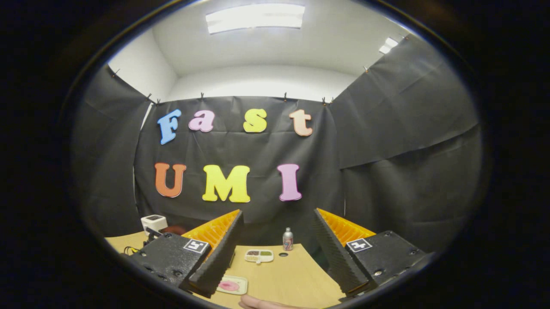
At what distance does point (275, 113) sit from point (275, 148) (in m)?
0.409

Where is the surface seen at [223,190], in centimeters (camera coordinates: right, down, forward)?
(-41.5, 29.0, 101.0)

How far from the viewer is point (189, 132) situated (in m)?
1.006

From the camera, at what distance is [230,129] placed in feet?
3.680

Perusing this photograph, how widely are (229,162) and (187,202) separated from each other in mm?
532

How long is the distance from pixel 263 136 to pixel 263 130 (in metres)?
0.067

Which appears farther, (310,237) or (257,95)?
(257,95)

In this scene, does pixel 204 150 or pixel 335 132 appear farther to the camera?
pixel 335 132

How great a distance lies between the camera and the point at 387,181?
72.8 centimetres

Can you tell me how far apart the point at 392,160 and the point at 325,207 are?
0.739m

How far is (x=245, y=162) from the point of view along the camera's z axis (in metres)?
1.108

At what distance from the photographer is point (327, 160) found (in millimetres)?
1252

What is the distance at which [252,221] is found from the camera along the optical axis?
0.993m

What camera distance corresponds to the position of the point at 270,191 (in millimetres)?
1078

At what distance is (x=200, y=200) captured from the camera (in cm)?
94.1

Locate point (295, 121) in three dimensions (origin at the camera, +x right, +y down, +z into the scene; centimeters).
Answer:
(18.9, -39.4, 129.1)

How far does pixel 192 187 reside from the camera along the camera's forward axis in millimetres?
939

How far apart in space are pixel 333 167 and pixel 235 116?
41.29 inches

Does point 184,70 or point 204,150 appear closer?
point 204,150

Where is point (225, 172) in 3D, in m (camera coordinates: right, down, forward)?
(-0.398, 0.135, 1.045)

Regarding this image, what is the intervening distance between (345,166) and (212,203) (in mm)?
1214
